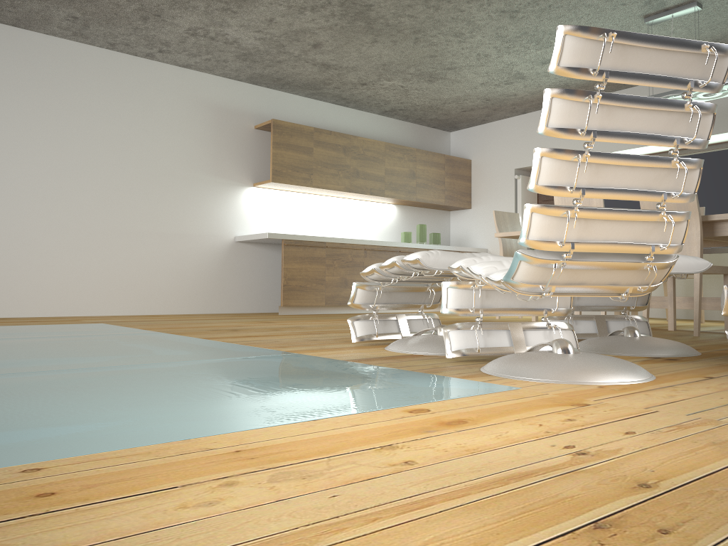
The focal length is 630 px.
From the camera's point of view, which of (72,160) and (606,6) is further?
(72,160)

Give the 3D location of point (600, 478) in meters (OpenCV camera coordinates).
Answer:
(0.34, 0.32, 0.91)

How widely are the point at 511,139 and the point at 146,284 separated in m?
4.71

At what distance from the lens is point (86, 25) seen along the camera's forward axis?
5290 millimetres

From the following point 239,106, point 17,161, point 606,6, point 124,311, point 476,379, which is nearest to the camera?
point 476,379

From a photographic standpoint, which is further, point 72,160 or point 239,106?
point 239,106

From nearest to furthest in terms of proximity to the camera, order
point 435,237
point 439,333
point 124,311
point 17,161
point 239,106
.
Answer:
point 439,333, point 17,161, point 124,311, point 239,106, point 435,237

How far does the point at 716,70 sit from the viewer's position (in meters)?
1.77

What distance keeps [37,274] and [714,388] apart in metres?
5.22

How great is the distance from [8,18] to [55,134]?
38.4 inches

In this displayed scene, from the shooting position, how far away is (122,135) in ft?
19.3

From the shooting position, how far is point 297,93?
7.07 metres

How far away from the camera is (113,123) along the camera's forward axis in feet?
19.1

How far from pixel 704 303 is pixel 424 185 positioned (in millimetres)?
3908

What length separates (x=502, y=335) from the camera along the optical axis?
240cm

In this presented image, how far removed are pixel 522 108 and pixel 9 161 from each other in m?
5.47

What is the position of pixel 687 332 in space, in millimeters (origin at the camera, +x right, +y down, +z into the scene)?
(2162, 522, 4206)

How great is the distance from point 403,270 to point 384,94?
473cm

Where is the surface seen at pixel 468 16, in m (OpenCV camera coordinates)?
(0.83, -1.90, 5.04)

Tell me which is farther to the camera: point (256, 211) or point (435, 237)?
point (435, 237)

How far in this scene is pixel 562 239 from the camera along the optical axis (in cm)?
182

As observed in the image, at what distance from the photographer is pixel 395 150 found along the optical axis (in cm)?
756

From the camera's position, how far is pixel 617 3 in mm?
4788
